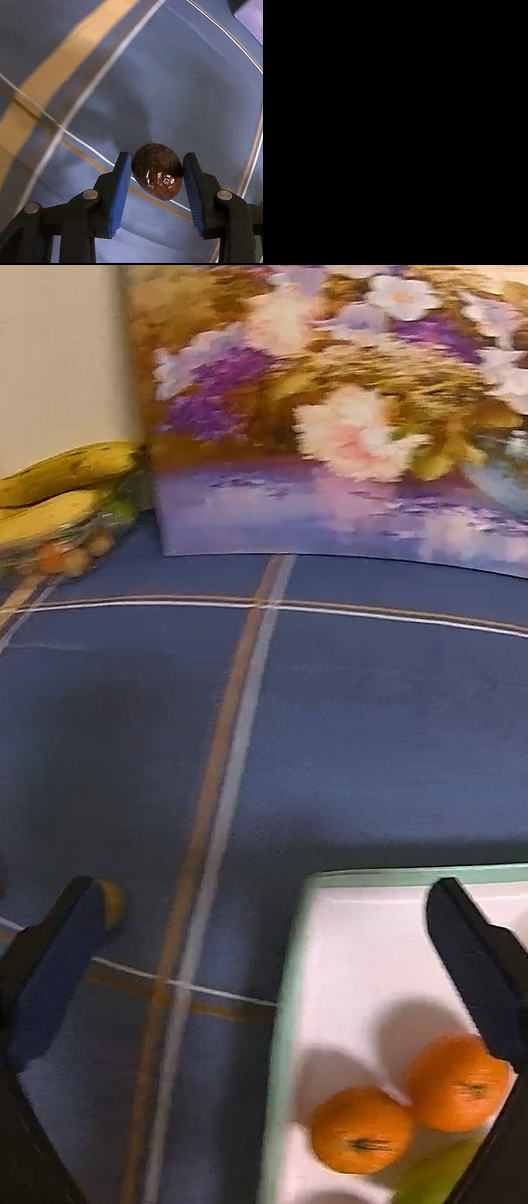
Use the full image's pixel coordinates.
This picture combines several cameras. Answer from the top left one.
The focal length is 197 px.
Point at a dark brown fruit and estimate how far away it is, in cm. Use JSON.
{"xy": [157, 175], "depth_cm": 11.2}
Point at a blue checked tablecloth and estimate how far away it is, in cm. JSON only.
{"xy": [87, 59], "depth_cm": 15.6}
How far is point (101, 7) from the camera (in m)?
0.17
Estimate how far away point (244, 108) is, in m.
0.23
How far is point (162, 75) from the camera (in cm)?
18.5
